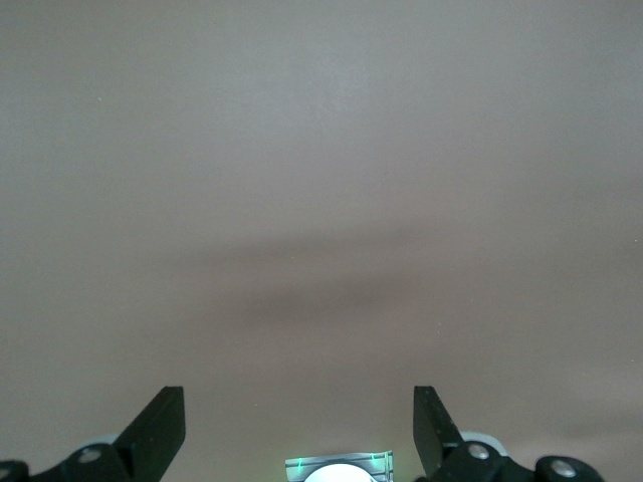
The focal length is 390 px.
Query: Work out how far point x=187, y=353 is from the camera's viewpoint.
A. 643mm
B. 411mm
Result: A.
Query: How far from point x=584, y=319 is point x=507, y=53?
A. 300mm
B. 1008mm
C. 450mm
D. 673mm
Result: C.
Query: Determine whether point x=584, y=319 or point x=285, y=115 is closer to the camera.
A. point x=584, y=319
B. point x=285, y=115
Result: B.
Query: Is the camera more than 800mm away from point x=507, y=53?
A. No
B. Yes
Result: A.
Query: Give an estimate of the distance between point x=285, y=115 and point x=187, y=353.
A. 775mm
B. 413mm
Result: B.
Query: 400mm: is point x=234, y=172 farther than that from the camera?
A. No
B. Yes
Result: B.
Query: Camera distance of point x=531, y=252?
A. 133mm
B. 1348mm
C. 622mm
D. 288mm
Result: C.
